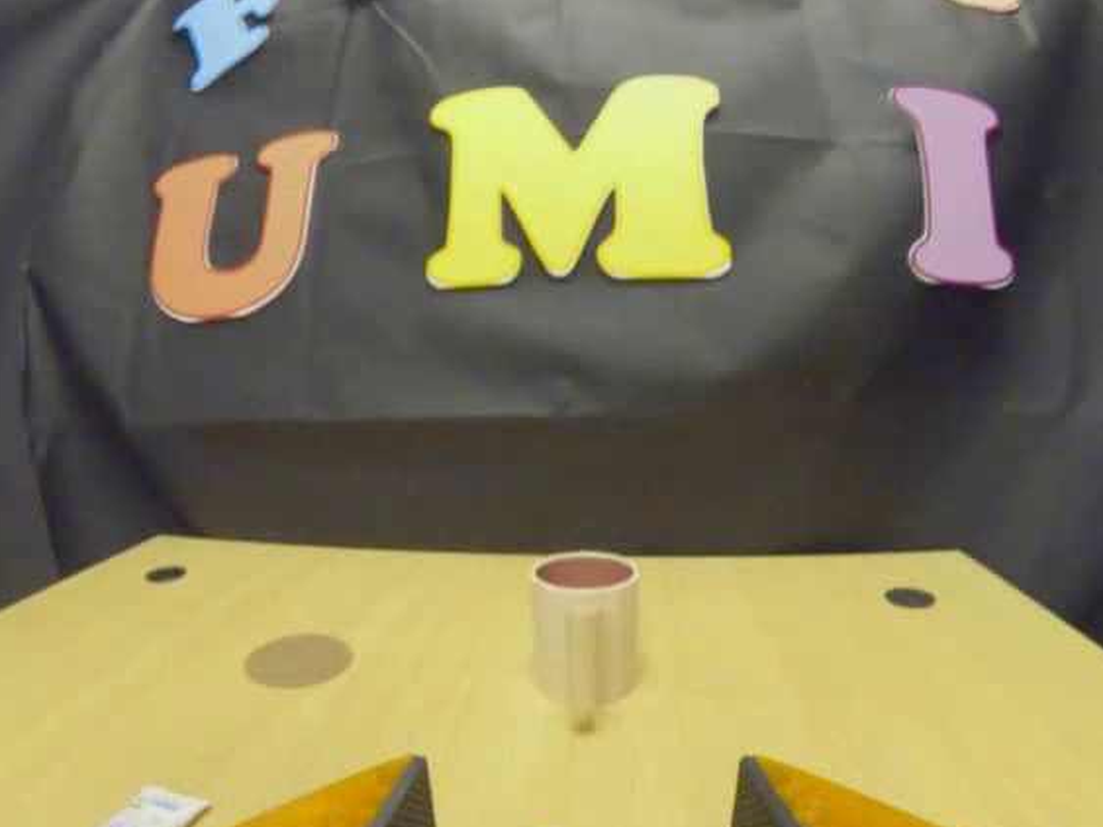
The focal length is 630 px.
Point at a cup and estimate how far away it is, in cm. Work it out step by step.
Position in the image: (575, 610)
Edges: (533, 636), (637, 636)
Size in pixels = 637 - 533 = 104 px
Real size ≈ 6.9 cm
Distance = focal length · real size / size in pixels = 630 · 6.9 / 104 = 41.8 cm
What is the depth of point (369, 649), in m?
0.491
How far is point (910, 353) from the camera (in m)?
0.640
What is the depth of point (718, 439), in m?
0.695
